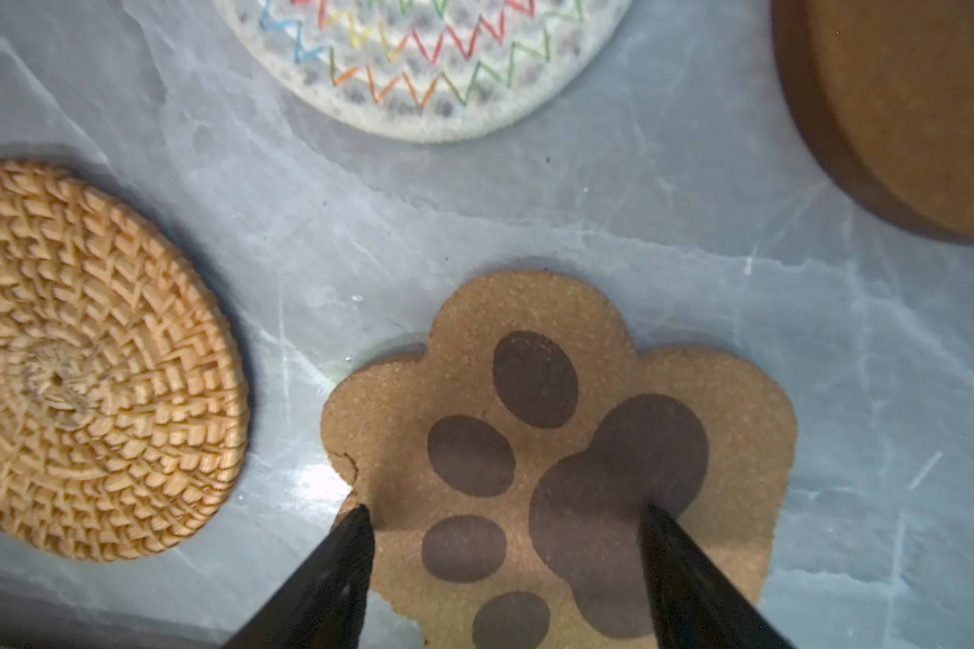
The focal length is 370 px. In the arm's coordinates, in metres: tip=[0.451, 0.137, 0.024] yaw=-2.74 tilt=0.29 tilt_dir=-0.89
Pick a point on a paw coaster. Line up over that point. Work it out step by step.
Paw coaster: at (504, 444)
Where the gripper would land: (509, 514)
Gap right in the image: about -0.002 m
Gap up in the image: about 0.019 m
Image right, in the arm's axes = (cos(yaw), sin(yaw)) = (cos(-2.74), sin(-2.74)) = (-0.920, -0.391)
Image up, in the arm's axes = (-sin(yaw), cos(yaw)) = (0.391, -0.920)
Move = gap right * image right + gap up * image up = -0.002 * (-0.920, -0.391) + 0.019 * (0.391, -0.920) = (0.009, -0.017) m
New position = tip + move = (0.451, 0.137) + (0.009, -0.017) = (0.460, 0.120) m
Distance to move = sqrt(0.009^2 + (-0.017)^2) = 0.019 m
Lined up already (within 0.02 m)? 0.019 < 0.02, so yes
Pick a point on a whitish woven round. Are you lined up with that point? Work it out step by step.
Whitish woven round: at (122, 378)
Where the gripper would land: (509, 514)
Gap right in the image: about -0.106 m
Gap up in the image: about 0.033 m
Image right, in the arm's axes = (cos(yaw), sin(yaw)) = (cos(-2.74), sin(-2.74)) = (-0.920, -0.391)
Image up, in the arm's axes = (-sin(yaw), cos(yaw)) = (0.391, -0.920)
Move = gap right * image right + gap up * image up = -0.106 * (-0.920, -0.391) + 0.033 * (0.391, -0.920) = (0.110, 0.011) m
New position = tip + move = (0.451, 0.137) + (0.110, 0.011) = (0.561, 0.148) m
Distance to move = sqrt(0.110^2 + 0.011^2) = 0.111 m
Lined up (within 0.02 m)? 0.111 >= 0.02, so no
